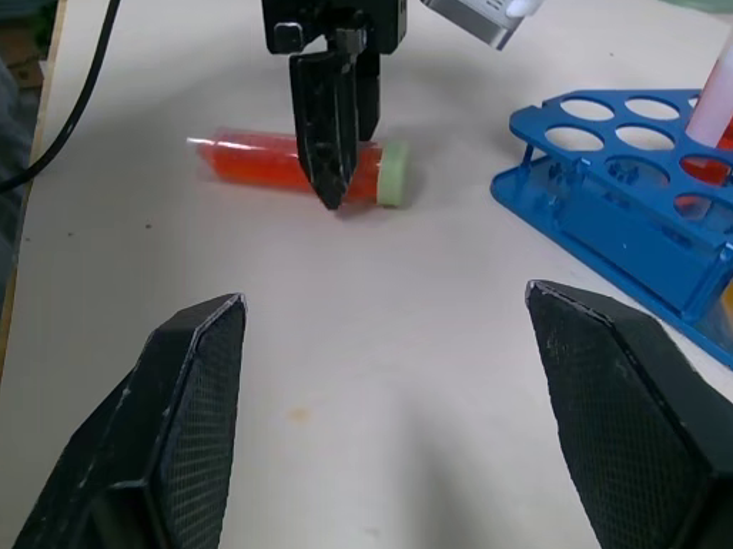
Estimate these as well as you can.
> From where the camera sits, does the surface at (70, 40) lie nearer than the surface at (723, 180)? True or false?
false
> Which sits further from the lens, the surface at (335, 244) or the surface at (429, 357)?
the surface at (335, 244)
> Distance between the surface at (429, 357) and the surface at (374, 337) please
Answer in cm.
2.4 cm
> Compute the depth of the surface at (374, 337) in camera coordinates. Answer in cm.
23.2 cm
